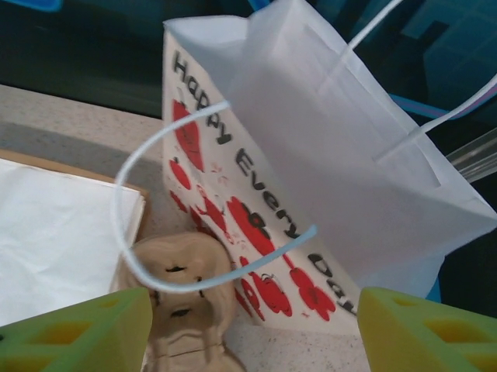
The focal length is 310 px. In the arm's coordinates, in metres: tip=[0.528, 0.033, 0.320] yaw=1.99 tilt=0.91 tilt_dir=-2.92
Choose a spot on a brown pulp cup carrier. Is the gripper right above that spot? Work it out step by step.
Brown pulp cup carrier: pixel (190, 323)
Going straight down, the gripper lands at: (195, 319)
Error right in the image ≈ -0.005 m
Error up in the image ≈ -0.003 m
Image right, in the arm's axes = (cos(yaw), sin(yaw)) = (cos(1.99), sin(1.99)) = (-0.407, 0.913)
Image up, in the arm's axes = (-sin(yaw), cos(yaw)) = (-0.913, -0.407)
Move = error right × image right + error up × image up = -0.005 × (-0.407, 0.913) + (-0.003) × (-0.913, -0.407) = (0.005, -0.003) m
New position = tip + move = (0.528, 0.033) + (0.005, -0.003) = (0.533, 0.030) m
Length of the move = √(0.005² + (-0.003)²) = 0.006 m
Lined up (within 0.02 m)? 0.006 < 0.02, so yes
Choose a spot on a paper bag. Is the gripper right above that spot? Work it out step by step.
Paper bag: pixel (280, 54)
Going straight down, the gripper lands at: (195, 319)
Error right in the image ≈ 0.035 m
Error up in the image ≈ 0.172 m
Image right, in the arm's axes = (cos(yaw), sin(yaw)) = (cos(1.99), sin(1.99)) = (-0.407, 0.913)
Image up, in the arm's axes = (-sin(yaw), cos(yaw)) = (-0.913, -0.407)
Move = error right × image right + error up × image up = 0.035 × (-0.407, 0.913) + 0.172 × (-0.913, -0.407) = (-0.171, -0.038) m
New position = tip + move = (0.528, 0.033) + (-0.171, -0.038) = (0.357, -0.005) m
Length of the move = √((-0.171)² + (-0.038)²) = 0.175 m
Lined up (within 0.02 m)? 0.175 ≥ 0.02, so no
